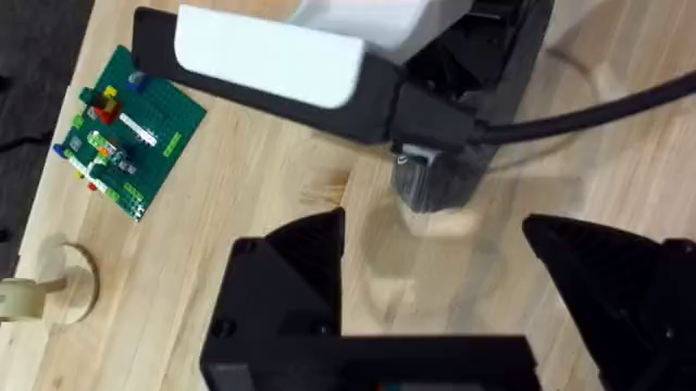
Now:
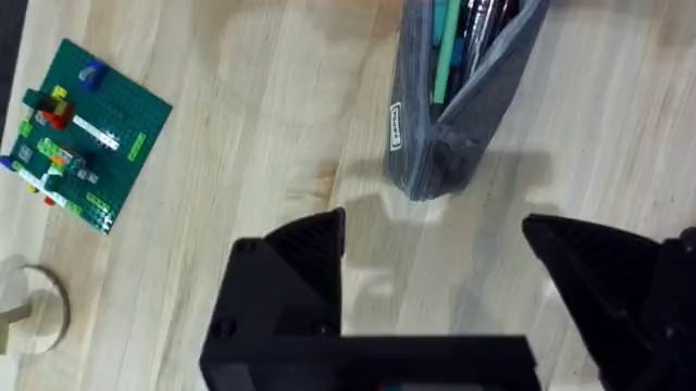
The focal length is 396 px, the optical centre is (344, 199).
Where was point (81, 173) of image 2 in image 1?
[121, 164]
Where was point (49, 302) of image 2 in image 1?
[82, 278]
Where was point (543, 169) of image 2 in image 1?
[540, 193]
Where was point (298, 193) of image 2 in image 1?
[312, 197]
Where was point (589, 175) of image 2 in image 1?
[584, 202]
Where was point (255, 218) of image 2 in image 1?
[270, 218]
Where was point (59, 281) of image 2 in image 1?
[92, 260]
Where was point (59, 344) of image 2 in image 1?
[87, 317]
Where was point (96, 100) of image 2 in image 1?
[141, 101]
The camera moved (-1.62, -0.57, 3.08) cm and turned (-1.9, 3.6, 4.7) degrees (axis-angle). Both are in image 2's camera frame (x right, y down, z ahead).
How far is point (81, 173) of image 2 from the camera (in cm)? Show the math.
In image 1: (121, 164)
Lens distortion: small
Corrected for the turn = (121, 164) rotated by (1.9, -3.6, -4.7) degrees = (84, 169)
Parallax in y = 169 − 173 = -4 px, too small to triangulate
Depth by eye ≈ 40.1 cm
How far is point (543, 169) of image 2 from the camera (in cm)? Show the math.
In image 1: (540, 193)
Lens distortion: small
Corrected for the turn = (540, 193) rotated by (1.9, -3.6, -4.7) degrees = (509, 166)
Parallax in x = 509 − 543 = -34 px
Pixels from centre = 509 − 344 = 165 px
Depth = (focal length × move right − pixels from centre × move ahead) ÷ parallax = (396 × (-1.62) − 165 × 3.08) ÷ (-34) = (-641.52 − 508.2) ÷ (-34) = -1149.72 ÷ (-34) = 33.8 cm
